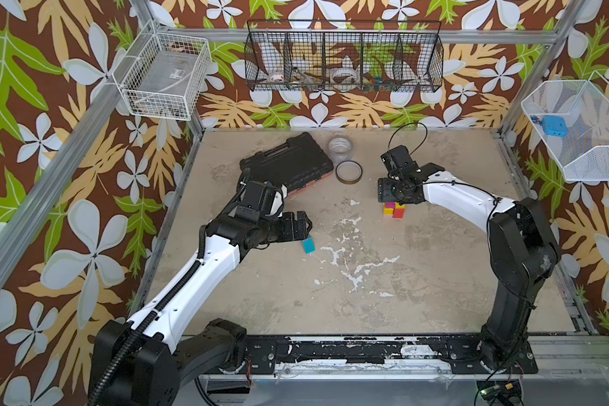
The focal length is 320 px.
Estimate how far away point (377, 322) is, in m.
0.807
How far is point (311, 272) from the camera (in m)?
0.890
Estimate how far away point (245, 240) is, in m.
0.575
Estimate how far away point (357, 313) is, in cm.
82.1
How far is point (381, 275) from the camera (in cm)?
88.4
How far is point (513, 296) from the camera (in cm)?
54.5
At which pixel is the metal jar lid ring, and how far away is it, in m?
(346, 169), 1.105 m
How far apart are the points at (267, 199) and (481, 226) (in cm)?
40.6
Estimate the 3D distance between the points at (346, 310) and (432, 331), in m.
0.220
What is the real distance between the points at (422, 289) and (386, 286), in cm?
9.7
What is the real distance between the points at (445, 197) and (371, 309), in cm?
39.2
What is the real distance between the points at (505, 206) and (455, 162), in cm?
61.9
